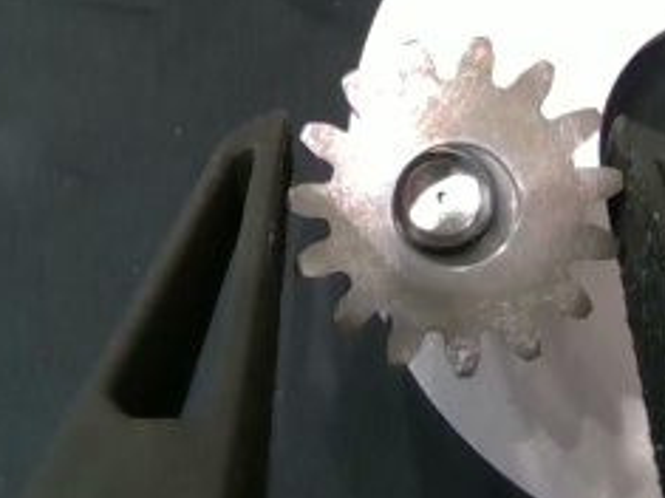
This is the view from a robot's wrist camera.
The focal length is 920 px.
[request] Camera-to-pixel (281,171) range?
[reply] About 4.3 in
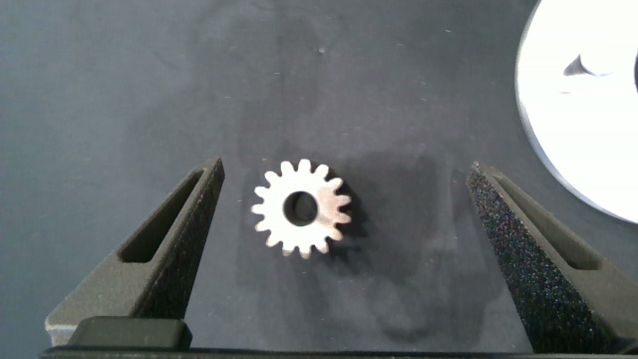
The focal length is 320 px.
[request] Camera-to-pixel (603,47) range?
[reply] About 4.5 in
